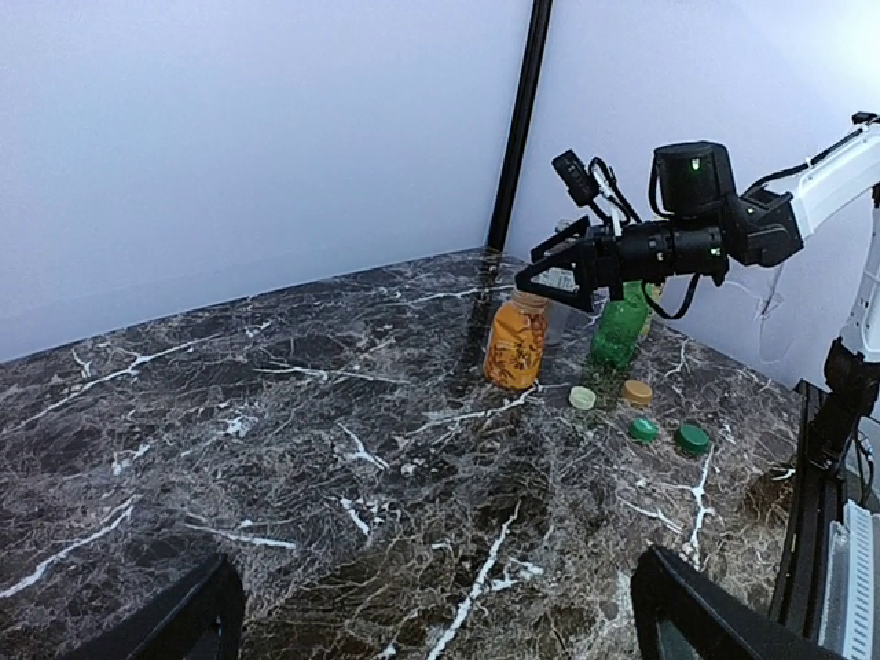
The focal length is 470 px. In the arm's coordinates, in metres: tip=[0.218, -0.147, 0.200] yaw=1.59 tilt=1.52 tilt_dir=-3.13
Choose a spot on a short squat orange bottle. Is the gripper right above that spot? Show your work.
Short squat orange bottle: at (517, 337)
Going straight down, the gripper lands: below the image
Offset right in the image ≈ 0.111 m
Offset up in the image ≈ 0.380 m
Image right, in the arm's axes = (cos(yaw), sin(yaw)) = (cos(1.59), sin(1.59)) = (-0.019, 1.000)
Image up, in the arm's axes = (-sin(yaw), cos(yaw)) = (-1.000, -0.019)
Move = offset right × image right + offset up × image up = 0.111 × (-0.019, 1.000) + 0.380 × (-1.000, -0.019) = (-0.382, 0.104) m
Goal = tip + move = (0.218, -0.147) + (-0.382, 0.104) = (-0.164, -0.043) m
Length of the move = √((-0.382)² + 0.104²) = 0.396 m
Lined up (within 0.02 m)? 0.396 ≥ 0.02, so no
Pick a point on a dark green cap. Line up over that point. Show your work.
Dark green cap: at (642, 429)
Going straight down, the gripper lands: below the image
Offset right in the image ≈ 0.260 m
Offset up in the image ≈ 0.312 m
Image right, in the arm's axes = (cos(yaw), sin(yaw)) = (cos(1.59), sin(1.59)) = (-0.019, 1.000)
Image up, in the arm's axes = (-sin(yaw), cos(yaw)) = (-1.000, -0.019)
Move = offset right × image right + offset up × image up = 0.260 × (-0.019, 1.000) + 0.312 × (-1.000, -0.019) = (-0.317, 0.254) m
Goal = tip + move = (0.218, -0.147) + (-0.317, 0.254) = (-0.099, 0.107) m
Length of the move = √((-0.317)² + 0.254²) = 0.406 m
Already lined up (within 0.02 m)? 0.406 ≥ 0.02, so no
